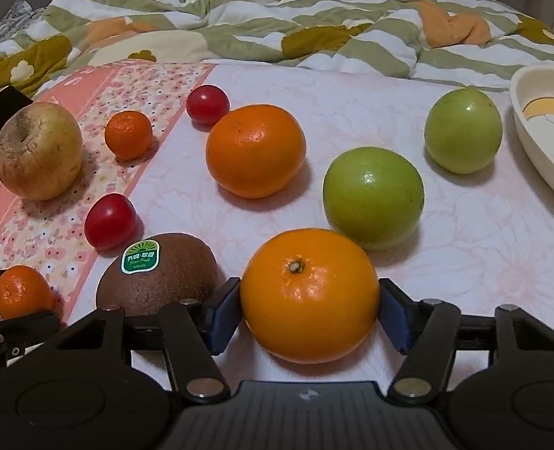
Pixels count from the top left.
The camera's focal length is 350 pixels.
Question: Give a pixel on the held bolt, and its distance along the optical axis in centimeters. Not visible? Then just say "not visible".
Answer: not visible

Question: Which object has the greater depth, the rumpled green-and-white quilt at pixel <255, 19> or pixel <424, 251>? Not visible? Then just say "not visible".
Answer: the rumpled green-and-white quilt at pixel <255, 19>

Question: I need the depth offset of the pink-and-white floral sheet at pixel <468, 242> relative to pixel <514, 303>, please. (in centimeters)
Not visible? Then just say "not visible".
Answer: roughly 2.5 centimeters

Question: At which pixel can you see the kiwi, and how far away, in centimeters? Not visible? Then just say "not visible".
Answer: <156, 277>, 14.2 centimeters

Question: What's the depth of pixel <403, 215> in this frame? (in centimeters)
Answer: roughly 15.5 centimeters

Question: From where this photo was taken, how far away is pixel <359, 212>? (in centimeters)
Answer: roughly 15.7 centimeters

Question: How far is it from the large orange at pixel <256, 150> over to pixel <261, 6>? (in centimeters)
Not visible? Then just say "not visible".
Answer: roughly 74.8 centimeters

